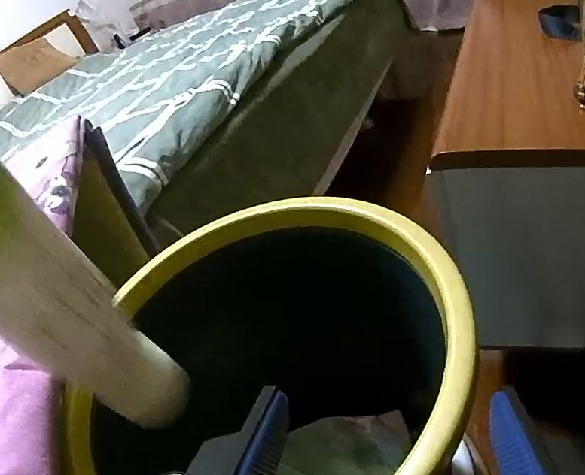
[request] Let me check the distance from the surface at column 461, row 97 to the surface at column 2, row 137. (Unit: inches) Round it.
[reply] 86
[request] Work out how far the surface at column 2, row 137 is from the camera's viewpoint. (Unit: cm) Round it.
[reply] 194
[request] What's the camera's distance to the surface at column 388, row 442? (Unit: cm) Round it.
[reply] 34
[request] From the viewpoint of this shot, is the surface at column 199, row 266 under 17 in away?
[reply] Yes
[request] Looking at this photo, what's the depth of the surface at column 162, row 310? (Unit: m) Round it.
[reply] 0.31
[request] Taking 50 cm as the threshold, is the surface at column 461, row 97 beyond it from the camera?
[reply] Yes
